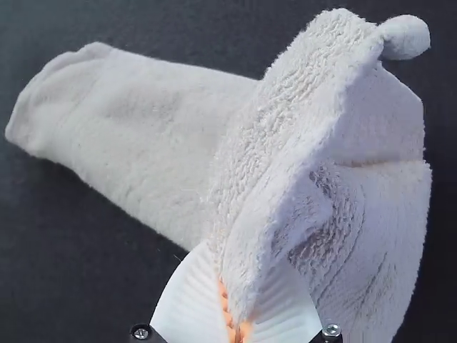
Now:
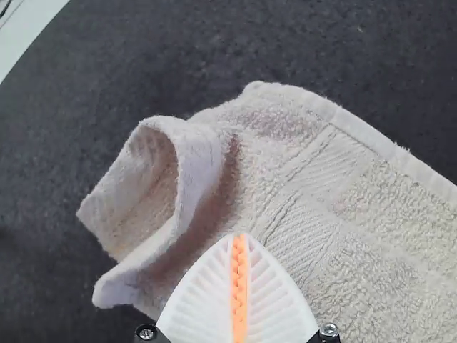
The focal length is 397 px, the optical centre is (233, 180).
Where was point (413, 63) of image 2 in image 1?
out of view
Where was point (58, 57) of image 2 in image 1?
out of view
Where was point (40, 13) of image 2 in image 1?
out of view
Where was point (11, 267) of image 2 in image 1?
out of view
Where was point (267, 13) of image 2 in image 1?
out of view
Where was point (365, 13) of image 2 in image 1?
out of view
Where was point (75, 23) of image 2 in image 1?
out of view
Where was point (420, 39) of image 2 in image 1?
out of view
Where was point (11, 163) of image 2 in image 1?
out of view
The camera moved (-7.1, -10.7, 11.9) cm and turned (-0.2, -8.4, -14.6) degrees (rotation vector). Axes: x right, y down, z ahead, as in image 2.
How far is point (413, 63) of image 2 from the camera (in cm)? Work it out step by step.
In image 1: out of view, so can't triangulate
Depth by eye ≈ 19.1 cm
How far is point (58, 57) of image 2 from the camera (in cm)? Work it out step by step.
In image 1: out of view, so can't triangulate
Depth by eye ≈ 35.5 cm
